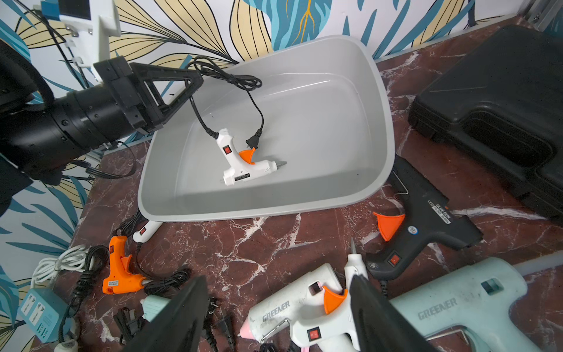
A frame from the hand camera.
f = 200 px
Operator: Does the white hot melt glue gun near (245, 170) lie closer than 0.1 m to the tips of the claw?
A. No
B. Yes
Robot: A
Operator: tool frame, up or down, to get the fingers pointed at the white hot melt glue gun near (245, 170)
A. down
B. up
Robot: A
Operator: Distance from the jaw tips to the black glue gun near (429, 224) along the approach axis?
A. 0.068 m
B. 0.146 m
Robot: B
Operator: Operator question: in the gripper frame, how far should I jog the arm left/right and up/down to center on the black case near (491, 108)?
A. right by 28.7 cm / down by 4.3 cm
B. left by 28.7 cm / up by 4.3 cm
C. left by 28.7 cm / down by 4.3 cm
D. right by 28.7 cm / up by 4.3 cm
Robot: D
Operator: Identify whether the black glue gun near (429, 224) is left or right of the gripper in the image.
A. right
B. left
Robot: A
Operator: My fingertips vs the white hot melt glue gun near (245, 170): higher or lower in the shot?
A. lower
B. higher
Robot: A
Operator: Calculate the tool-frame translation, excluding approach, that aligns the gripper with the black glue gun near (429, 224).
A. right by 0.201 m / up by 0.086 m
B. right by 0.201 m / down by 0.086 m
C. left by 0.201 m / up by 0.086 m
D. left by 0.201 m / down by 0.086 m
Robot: B
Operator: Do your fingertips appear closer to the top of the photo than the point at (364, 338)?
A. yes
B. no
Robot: A
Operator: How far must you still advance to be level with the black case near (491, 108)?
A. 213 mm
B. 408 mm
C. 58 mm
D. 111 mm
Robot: A
